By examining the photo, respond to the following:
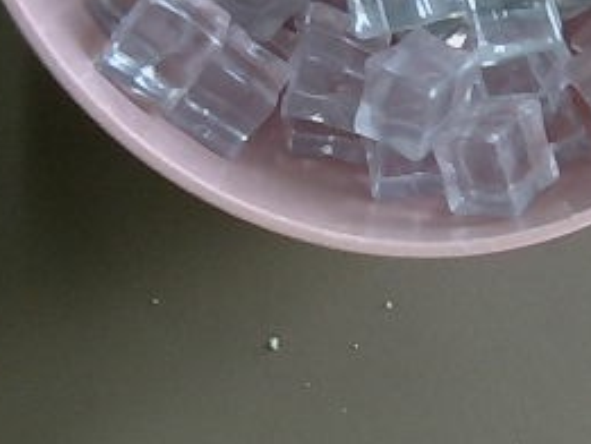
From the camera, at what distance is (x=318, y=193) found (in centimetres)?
27.2

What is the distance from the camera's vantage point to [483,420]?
32.9 cm

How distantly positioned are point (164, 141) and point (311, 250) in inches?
3.73

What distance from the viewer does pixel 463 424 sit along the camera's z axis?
328 mm

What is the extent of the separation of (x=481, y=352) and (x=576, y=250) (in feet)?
0.148

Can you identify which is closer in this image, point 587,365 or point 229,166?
point 229,166

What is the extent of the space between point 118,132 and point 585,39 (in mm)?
119

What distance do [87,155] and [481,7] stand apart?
0.137m

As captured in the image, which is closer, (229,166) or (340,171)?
(229,166)

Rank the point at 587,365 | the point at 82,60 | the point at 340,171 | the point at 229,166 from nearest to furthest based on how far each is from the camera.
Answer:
1. the point at 82,60
2. the point at 229,166
3. the point at 340,171
4. the point at 587,365

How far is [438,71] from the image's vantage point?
24.9 centimetres

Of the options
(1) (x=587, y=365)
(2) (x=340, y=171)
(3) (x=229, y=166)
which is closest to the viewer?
(3) (x=229, y=166)

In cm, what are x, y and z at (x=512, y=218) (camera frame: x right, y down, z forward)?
(5.2, -0.1, 24.6)

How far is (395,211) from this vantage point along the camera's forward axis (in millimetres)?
265

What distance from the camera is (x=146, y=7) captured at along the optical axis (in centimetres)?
25.2

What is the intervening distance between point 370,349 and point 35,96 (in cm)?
12.6

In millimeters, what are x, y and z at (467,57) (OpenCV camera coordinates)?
(41, -39, 247)

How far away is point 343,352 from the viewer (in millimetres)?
327

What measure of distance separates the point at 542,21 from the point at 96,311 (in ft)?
0.531

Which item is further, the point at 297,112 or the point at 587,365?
the point at 587,365

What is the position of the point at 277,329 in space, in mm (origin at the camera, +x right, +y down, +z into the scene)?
(-5, 33, 327)

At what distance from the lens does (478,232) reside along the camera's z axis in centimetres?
24.1

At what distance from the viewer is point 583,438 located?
33.0 centimetres
